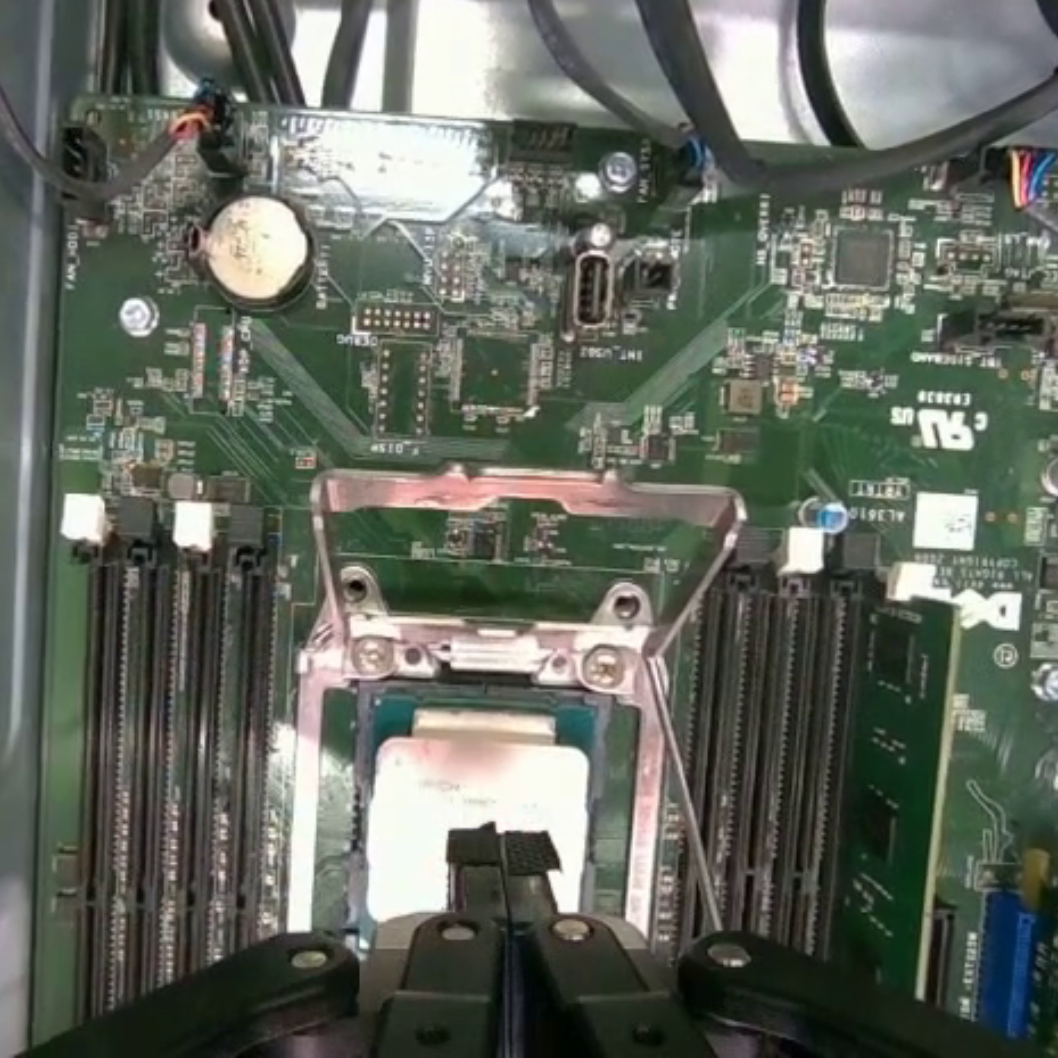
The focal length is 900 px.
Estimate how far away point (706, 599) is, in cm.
18.8
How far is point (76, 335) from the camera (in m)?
0.182
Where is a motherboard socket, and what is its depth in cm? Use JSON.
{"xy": [333, 797], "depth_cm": 18.6}
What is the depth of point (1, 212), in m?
0.162
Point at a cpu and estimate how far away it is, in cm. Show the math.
Location: (474, 767)
Opposite edges: (367, 806), (629, 806)
Size in pixels = 629 - 367 = 262 px
True size ≈ 5.5 cm
Depth = focal length · true size / size in pixels = 900 · 5.5 / 262 = 18.9 cm
